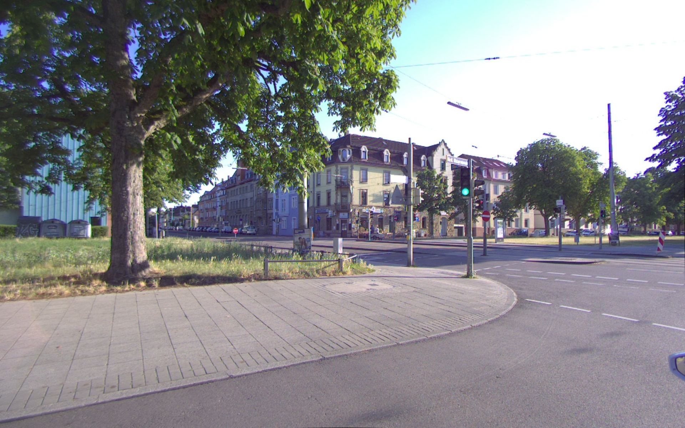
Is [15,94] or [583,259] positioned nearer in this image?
[15,94]

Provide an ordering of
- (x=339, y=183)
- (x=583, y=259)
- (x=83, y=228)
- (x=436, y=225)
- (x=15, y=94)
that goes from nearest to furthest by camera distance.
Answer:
(x=15, y=94) < (x=583, y=259) < (x=83, y=228) < (x=339, y=183) < (x=436, y=225)

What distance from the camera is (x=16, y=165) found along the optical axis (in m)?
10.4

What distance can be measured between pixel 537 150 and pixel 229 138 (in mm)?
57695

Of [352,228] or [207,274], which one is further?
[352,228]

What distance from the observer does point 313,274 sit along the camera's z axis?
867 centimetres

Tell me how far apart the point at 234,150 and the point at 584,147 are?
70.2 meters

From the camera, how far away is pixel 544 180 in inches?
2346

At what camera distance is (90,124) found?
8.31 m

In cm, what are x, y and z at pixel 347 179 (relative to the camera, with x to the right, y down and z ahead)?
(42, -558, 5517)

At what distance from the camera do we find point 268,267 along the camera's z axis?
8.69 meters

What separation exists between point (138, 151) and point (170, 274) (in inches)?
100

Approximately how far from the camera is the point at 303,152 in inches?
455

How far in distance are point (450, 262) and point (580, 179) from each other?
51.7 meters

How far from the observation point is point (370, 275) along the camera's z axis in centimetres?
889

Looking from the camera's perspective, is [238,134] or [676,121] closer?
[238,134]

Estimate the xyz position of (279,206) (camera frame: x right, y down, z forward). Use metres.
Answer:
(-13.63, -2.00, 72.58)

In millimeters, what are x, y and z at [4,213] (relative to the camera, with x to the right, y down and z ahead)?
(-34216, -310, 35300)

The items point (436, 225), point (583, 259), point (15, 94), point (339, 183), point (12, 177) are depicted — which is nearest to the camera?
point (15, 94)

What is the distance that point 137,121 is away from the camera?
7.23 m

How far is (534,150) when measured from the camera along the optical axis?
187ft

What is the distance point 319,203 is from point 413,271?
163ft

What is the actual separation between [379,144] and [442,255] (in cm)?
4534
